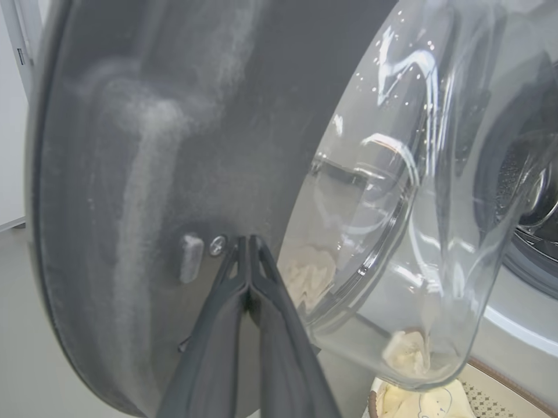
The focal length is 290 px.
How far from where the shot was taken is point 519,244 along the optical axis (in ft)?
1.388

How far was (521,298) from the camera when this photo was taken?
0.439 m

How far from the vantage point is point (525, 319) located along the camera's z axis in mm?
442

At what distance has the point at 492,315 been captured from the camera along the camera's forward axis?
0.466 metres

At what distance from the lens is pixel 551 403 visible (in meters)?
0.441

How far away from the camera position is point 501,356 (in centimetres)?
47.3

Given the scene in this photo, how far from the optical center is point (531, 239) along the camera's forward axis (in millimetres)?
419

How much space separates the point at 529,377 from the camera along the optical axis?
45.6cm

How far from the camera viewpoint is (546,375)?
0.440m
